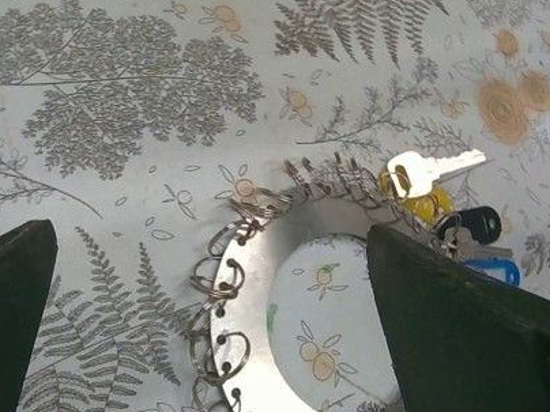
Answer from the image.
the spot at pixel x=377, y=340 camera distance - 27.4 centimeters
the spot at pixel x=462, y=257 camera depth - 31.1 centimeters
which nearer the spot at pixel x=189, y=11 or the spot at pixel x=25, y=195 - the spot at pixel x=25, y=195
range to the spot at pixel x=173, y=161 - 24.6 centimeters
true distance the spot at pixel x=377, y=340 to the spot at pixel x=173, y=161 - 13.4 centimeters
